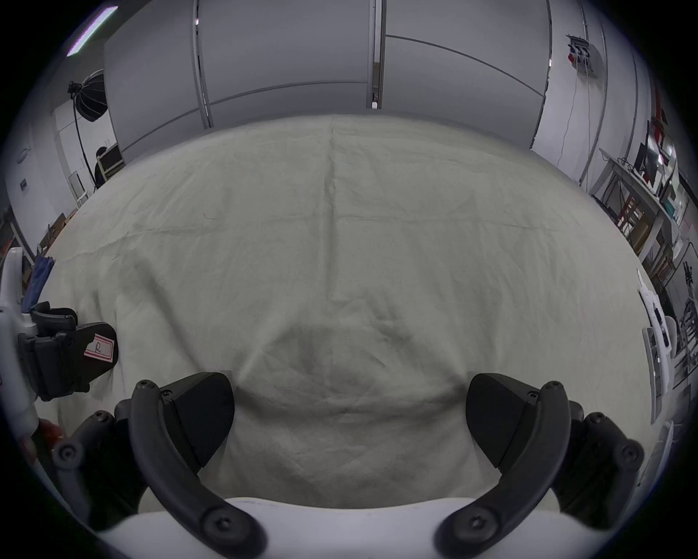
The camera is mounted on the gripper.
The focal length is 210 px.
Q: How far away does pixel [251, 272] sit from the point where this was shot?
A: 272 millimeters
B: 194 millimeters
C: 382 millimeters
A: B
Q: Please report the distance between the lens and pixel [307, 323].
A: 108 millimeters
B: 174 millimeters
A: B
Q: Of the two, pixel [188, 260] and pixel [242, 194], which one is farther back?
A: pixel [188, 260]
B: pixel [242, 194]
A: B
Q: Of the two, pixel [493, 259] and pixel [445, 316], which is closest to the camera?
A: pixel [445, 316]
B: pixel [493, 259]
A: A
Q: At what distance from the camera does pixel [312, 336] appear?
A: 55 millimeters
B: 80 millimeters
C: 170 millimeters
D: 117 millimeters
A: C
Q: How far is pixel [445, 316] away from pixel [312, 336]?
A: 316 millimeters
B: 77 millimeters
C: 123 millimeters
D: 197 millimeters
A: C
